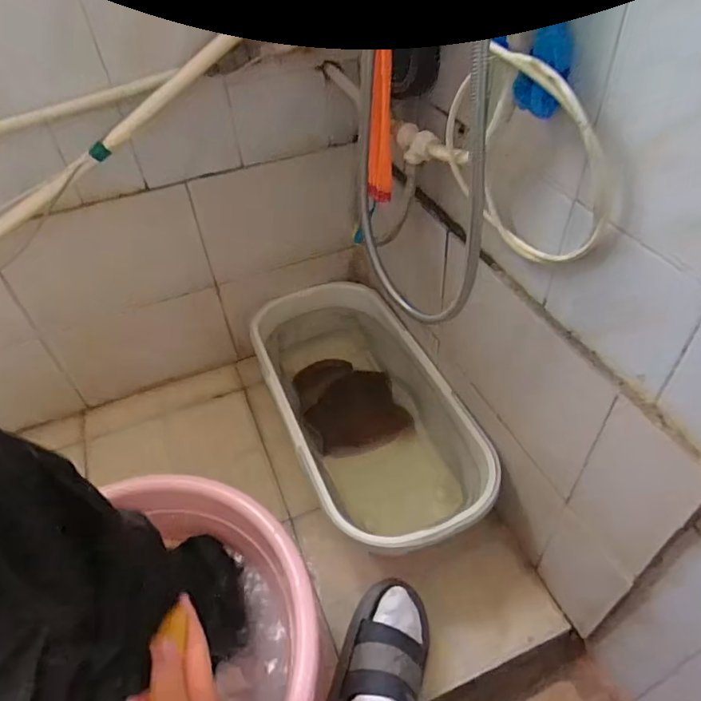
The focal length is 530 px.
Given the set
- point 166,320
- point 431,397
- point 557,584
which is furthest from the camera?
point 166,320

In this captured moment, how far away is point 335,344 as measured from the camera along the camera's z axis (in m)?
1.002

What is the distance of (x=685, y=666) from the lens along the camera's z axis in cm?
53.3

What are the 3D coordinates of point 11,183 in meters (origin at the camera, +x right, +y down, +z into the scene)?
(-0.466, -0.230, 0.728)

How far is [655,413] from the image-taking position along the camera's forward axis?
459 mm

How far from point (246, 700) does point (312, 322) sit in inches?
23.95

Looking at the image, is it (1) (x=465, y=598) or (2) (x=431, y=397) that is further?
(2) (x=431, y=397)

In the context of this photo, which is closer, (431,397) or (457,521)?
(457,521)

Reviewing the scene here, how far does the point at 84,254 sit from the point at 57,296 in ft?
0.294

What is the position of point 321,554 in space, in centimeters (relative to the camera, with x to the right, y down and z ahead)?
(-4.4, 31.0, 80.5)

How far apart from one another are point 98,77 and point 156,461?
1.911ft

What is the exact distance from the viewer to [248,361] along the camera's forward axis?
3.425 feet

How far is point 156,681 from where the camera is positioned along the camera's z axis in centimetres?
39.1

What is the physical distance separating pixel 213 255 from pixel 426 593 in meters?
0.626

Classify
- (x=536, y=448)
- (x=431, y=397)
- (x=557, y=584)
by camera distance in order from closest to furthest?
(x=536, y=448) → (x=557, y=584) → (x=431, y=397)

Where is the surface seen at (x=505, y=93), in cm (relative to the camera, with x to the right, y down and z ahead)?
(13.6, -22.5, 46.3)

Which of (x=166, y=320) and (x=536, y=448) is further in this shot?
(x=166, y=320)

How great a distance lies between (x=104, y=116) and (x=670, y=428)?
30.57 inches

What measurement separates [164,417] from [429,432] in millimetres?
487

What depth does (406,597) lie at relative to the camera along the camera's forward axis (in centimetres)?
66.1

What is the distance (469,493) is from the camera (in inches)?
30.28

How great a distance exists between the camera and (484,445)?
0.747m

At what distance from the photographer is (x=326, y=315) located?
39.56 inches
